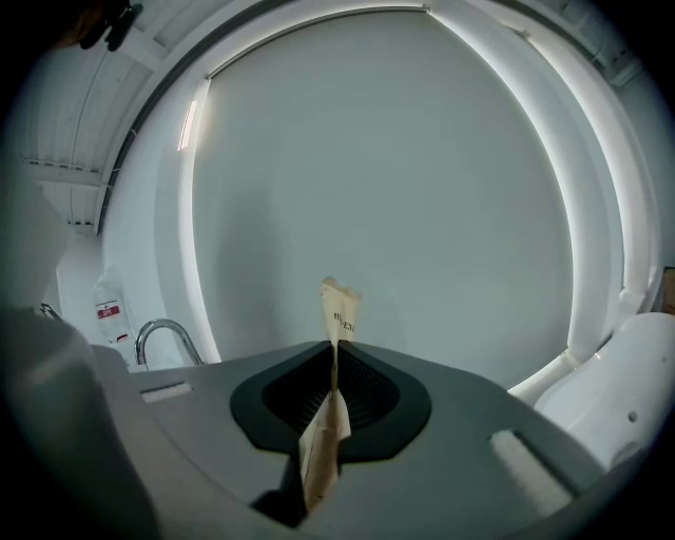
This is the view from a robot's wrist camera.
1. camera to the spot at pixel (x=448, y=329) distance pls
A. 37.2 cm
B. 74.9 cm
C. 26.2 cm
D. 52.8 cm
A. 37.2 cm
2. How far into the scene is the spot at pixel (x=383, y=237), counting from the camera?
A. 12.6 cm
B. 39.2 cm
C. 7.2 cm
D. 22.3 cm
B. 39.2 cm
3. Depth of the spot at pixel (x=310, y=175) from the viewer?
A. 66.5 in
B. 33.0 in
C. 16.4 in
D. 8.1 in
C. 16.4 in
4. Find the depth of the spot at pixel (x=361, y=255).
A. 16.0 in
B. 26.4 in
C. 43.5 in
A. 16.0 in
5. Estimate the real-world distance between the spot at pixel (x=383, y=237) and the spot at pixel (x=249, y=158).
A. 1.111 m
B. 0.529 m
B. 0.529 m
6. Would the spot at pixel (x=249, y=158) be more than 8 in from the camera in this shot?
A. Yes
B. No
A. Yes
